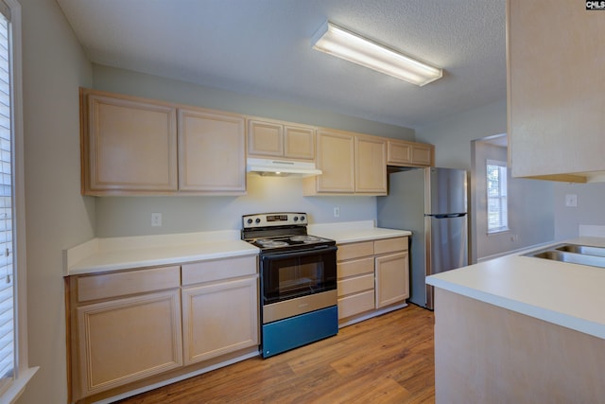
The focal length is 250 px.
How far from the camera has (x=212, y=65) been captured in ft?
6.87

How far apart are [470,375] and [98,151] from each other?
2492 mm

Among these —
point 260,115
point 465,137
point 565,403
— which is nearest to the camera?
point 565,403

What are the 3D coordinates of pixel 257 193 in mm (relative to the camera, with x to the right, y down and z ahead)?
(-477, -90, 2639)

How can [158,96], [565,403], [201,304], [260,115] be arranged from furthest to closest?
[260,115] > [158,96] > [201,304] > [565,403]

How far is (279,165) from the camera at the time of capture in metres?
2.29

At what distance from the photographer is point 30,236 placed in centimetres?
112

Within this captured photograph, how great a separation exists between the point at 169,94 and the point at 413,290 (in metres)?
3.35

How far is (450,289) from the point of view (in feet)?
3.48

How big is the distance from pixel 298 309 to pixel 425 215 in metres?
1.77

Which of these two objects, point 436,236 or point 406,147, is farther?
point 406,147

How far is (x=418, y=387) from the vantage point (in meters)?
1.70

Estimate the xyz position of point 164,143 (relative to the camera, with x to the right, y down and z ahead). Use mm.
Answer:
(-1099, -465, 1972)

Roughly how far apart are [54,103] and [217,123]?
3.37ft

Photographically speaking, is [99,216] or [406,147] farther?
[406,147]

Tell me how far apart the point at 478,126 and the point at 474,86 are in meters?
0.83

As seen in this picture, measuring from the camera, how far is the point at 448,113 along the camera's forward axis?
3311 mm

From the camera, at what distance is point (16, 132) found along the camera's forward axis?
1.02m

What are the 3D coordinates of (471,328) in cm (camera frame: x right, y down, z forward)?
(69, 52, 102)

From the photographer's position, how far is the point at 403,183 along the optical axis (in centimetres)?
309

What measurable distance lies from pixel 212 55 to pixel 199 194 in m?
1.11

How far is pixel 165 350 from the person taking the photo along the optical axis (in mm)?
1707
